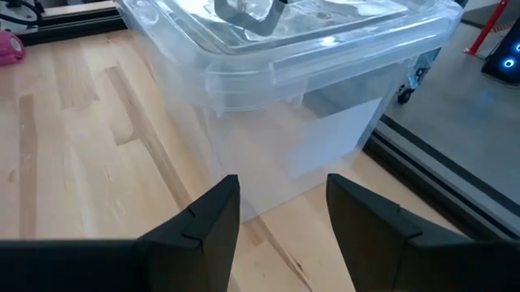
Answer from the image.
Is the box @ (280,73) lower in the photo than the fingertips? No.
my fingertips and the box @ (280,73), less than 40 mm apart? No.
